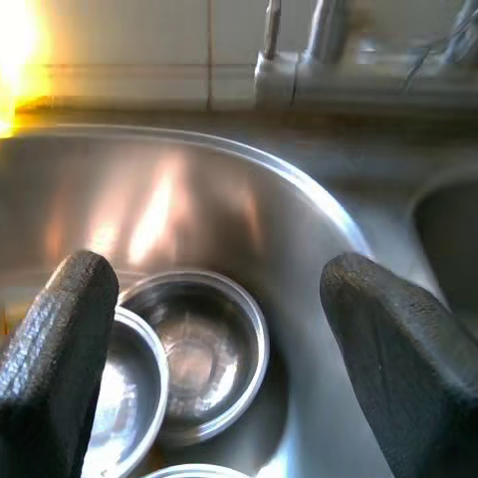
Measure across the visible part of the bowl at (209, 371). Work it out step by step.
Physical size ~ 15.8 cm
Edge pixels: (180, 270), (226, 427)
Size in pixels = sqrt((226 - 180)**2 + (427 - 270)**2) = 164 px
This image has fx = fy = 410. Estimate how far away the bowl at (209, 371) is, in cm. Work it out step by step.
Depth = focal length * physical size / size in pixels = 410 * 15.8 / 164 = 39.5 cm
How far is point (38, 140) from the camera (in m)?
0.371
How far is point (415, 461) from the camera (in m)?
0.066
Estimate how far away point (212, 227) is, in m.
0.365
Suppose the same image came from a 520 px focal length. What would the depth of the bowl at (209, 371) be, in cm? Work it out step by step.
Depth = focal length * physical size / size in pixels = 520 * 15.8 / 164 = 50.1 cm
